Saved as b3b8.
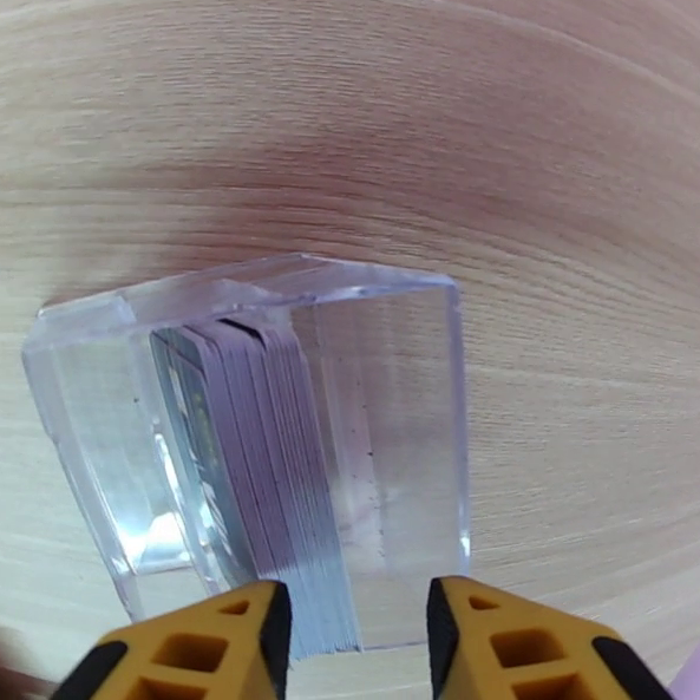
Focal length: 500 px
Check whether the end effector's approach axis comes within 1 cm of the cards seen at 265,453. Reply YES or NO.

NO

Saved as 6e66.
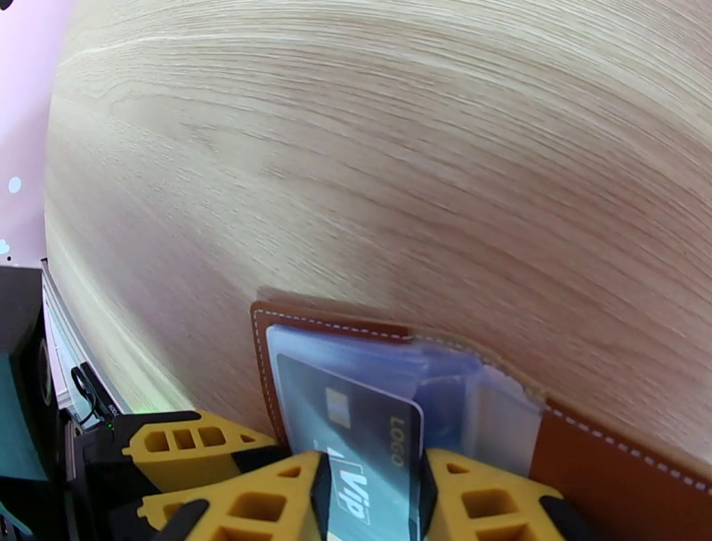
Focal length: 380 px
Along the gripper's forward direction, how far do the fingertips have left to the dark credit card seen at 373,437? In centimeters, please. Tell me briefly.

0.7 cm in the pointing direction.

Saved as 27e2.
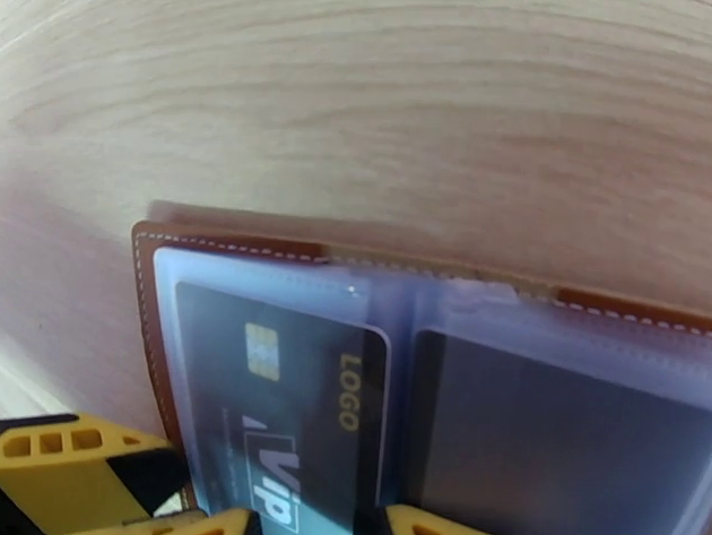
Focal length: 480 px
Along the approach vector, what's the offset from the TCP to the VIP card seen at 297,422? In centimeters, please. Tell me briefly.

That'd be 1.5 cm.

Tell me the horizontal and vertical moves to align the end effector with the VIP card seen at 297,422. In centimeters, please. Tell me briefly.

The move is 0.5 cm to the left and 1.7 cm up.

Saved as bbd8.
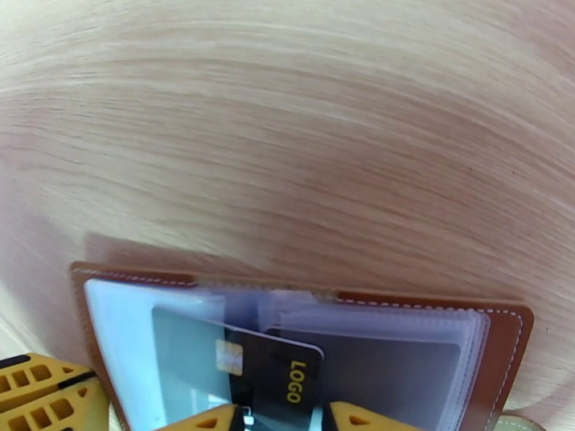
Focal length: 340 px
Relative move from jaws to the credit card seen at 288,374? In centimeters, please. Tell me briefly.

0.0 cm to the right, 1.2 cm up and 0.7 cm forward to get there.

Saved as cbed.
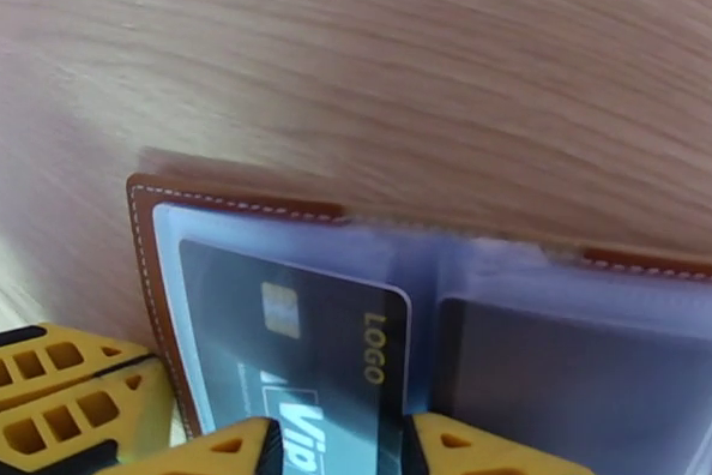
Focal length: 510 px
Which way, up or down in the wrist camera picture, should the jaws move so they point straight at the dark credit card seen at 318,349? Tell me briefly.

The gripper should go up.

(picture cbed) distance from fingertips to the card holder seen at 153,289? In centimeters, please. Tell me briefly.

My estimate: 6.6 cm.

